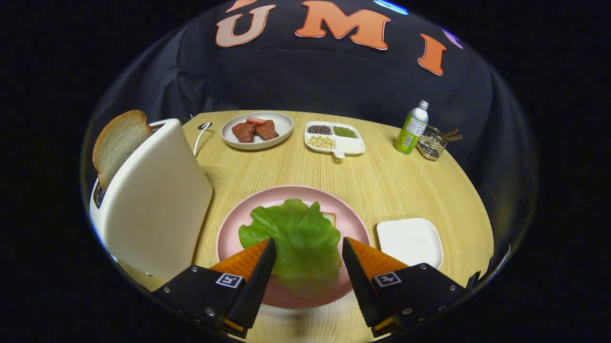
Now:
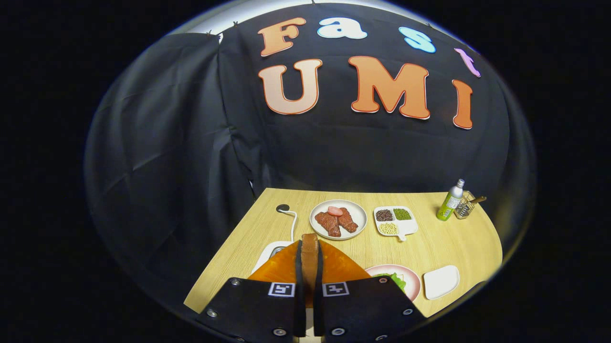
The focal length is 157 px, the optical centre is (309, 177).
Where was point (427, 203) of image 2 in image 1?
[383, 132]
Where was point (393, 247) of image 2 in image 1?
[324, 167]
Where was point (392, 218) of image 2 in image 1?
[329, 133]
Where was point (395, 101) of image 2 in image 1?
[346, 30]
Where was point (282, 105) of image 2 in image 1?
[229, 39]
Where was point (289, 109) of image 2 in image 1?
[234, 41]
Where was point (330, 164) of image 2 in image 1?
[269, 88]
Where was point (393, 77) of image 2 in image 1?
[347, 15]
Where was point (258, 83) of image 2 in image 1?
[215, 30]
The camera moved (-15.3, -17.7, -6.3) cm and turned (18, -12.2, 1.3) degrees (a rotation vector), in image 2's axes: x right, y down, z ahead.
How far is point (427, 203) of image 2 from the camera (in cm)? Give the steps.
Match in image 1: (383, 132)
Lens distortion: too large to triangulate
Depth ≈ 56.1 cm
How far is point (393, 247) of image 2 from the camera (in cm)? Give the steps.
Match in image 1: (324, 167)
Lens distortion: too large to triangulate
Depth ≈ 38.7 cm
